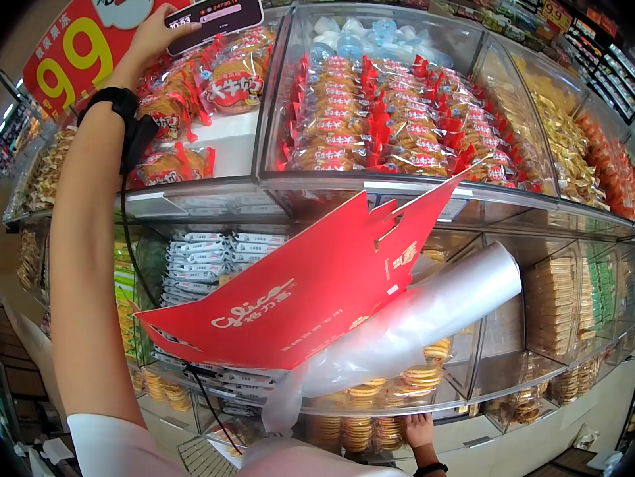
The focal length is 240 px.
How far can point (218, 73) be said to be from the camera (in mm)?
214

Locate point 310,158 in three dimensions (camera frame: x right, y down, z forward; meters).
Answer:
(-0.007, -0.082, 0.239)

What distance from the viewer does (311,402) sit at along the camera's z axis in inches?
19.41

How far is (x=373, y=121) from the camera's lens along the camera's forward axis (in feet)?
0.813

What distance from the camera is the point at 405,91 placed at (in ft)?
0.876

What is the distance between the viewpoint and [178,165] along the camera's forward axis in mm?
245

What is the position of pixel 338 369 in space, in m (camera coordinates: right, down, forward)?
(0.030, 0.182, 0.304)

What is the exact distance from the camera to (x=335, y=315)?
23.8 centimetres

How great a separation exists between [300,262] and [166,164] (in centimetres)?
22.8

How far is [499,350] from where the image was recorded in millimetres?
449

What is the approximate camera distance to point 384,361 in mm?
295

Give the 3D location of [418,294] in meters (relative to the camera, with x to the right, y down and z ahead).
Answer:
(0.134, 0.074, 0.300)

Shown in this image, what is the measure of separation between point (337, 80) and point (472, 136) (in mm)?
194

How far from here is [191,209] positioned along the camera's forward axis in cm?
40.9

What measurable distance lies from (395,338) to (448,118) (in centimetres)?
28.5
